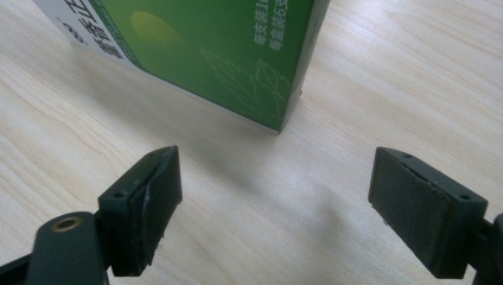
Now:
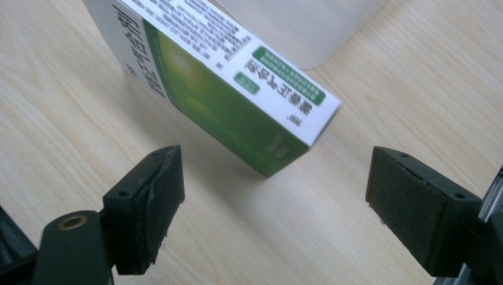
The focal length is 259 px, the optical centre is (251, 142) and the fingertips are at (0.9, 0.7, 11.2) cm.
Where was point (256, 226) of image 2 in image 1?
[275, 199]
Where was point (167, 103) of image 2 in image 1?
[130, 67]
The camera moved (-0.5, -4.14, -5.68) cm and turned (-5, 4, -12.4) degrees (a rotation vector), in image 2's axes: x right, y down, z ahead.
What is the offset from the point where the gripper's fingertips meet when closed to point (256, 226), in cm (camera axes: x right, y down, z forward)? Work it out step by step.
In image 1: (275, 199)
Lens distortion: small
Without the rotation = (275, 199) rotated by (5, -4, 12.4) degrees = (247, 178)
Shift in y = 178 - 226 = -48 px
Pixels from centre = 178 - 142 = 36 px
Depth = (focal length * move down - pixels from centre * move ahead) / shift = (259 * (-4.14) - 36 * (-5.68)) / (-48) = (-1072.26 - (-204.48)) / (-48) = -867.78 / (-48) = 18.1 cm
Right of the camera = (x - centre x) * depth / focal length = (256 - 251) * 18.1 / 259 = 0.3 cm
Down from the camera = (y - centre y) * depth / focal length = (226 - 142) * 18.1 / 259 = 5.9 cm
From the fingertips = (right, down, depth) - fingertips = (0.3, 5.9, 18.1) - (0.9, 0.7, 11.2) = (-0.6, 5.2, 6.9) cm
Is that point where the fingertips would close? no
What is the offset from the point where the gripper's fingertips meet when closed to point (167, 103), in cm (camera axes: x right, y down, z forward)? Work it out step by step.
In image 1: (130, 67)
Lens distortion: small
Without the rotation = (130, 67) rotated by (5, -4, 12.4) degrees = (126, 10)
Shift in y = 10 - 103 = -93 px
Pixels from centre = 10 - 142 = -132 px
Depth = (focal length * move down - pixels from centre * move ahead) / shift = (259 * (-4.14) - (-132) * (-5.68)) / (-93) = (-1072.26 - 749.76) / (-93) = -1822.02 / (-93) = 19.6 cm
Right of the camera = (x - centre x) * depth / focal length = (167 - 251) * 19.6 / 259 = -6.4 cm
Down from the camera = (y - centre y) * depth / focal length = (103 - 142) * 19.6 / 259 = -3.0 cm
From the fingertips = (right, down, depth) - fingertips = (-6.4, -3.0, 19.6) - (0.9, 0.7, 11.2) = (-7.3, -3.7, 8.4) cm
Is that point where the fingertips would close? no
